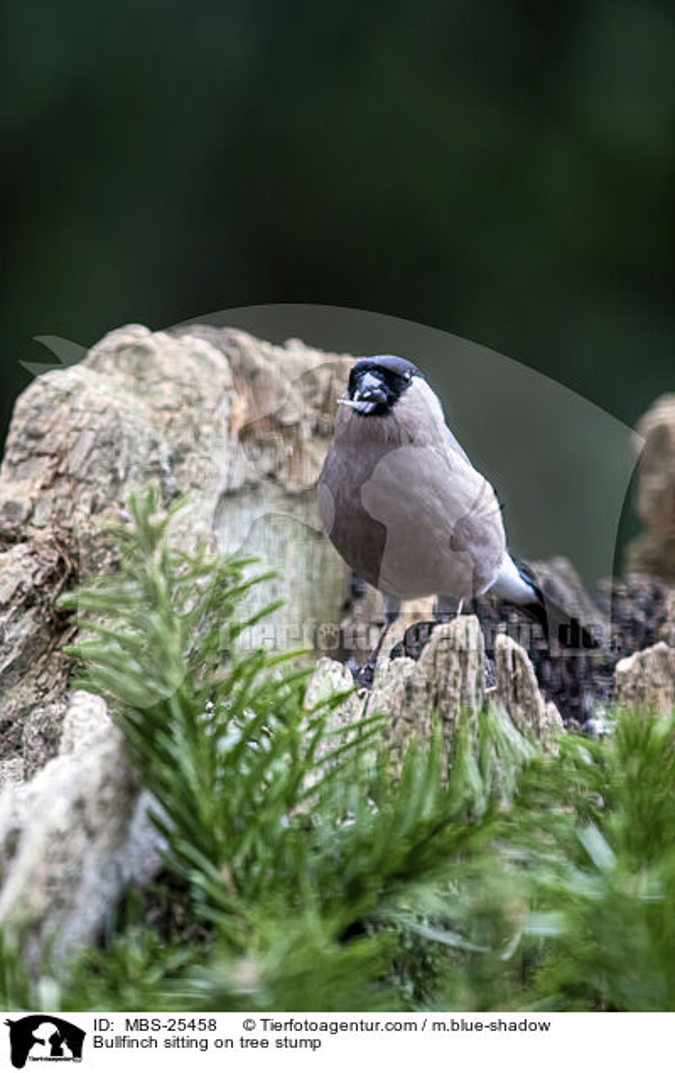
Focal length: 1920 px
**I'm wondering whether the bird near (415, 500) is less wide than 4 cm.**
No.

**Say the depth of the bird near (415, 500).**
About 76.3 cm from the camera.

